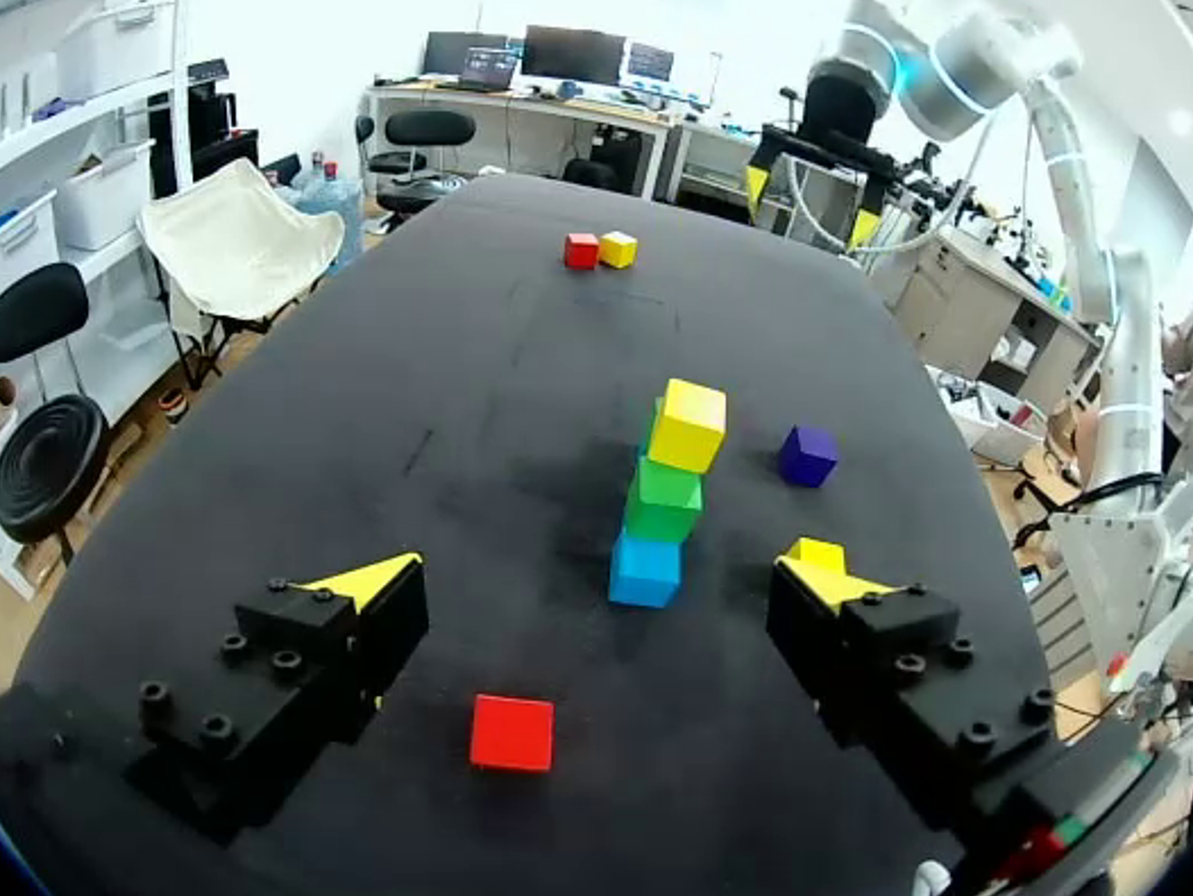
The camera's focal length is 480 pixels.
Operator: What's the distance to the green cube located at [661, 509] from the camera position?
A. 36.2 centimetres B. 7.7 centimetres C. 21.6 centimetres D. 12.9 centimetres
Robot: C
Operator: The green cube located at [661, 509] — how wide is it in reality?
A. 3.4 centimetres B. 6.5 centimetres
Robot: A
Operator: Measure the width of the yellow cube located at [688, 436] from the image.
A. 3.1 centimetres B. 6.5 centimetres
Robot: A
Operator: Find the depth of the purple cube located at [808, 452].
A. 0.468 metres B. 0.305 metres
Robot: B
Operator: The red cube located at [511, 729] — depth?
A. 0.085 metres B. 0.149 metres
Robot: B
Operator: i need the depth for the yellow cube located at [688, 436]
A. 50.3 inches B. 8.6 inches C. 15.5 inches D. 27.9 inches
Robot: B
